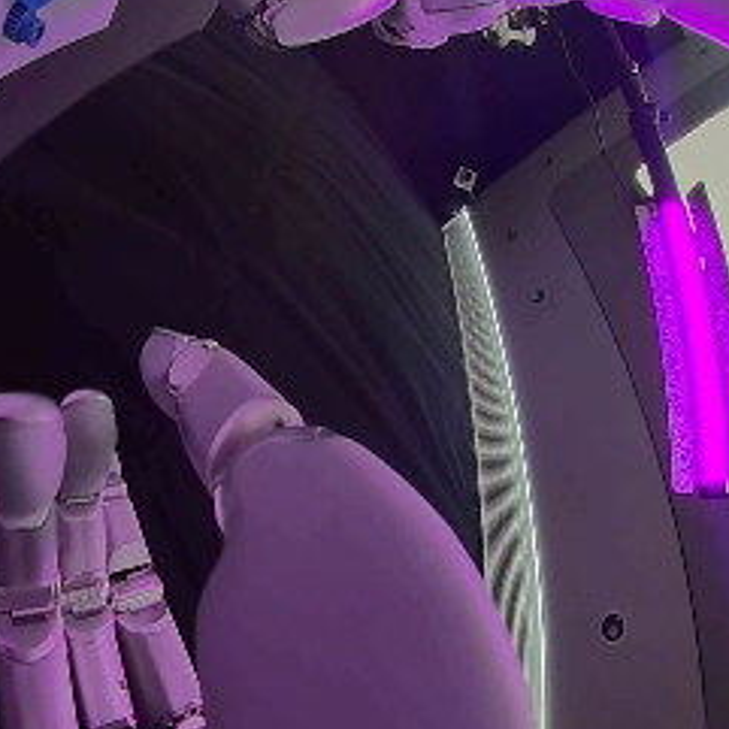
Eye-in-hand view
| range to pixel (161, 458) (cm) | 64.1 |
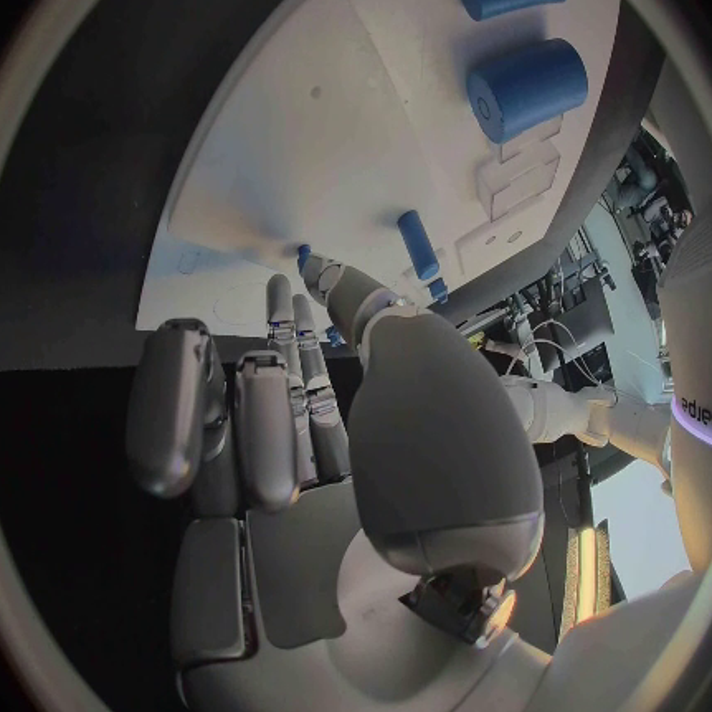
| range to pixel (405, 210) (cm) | 15.1 |
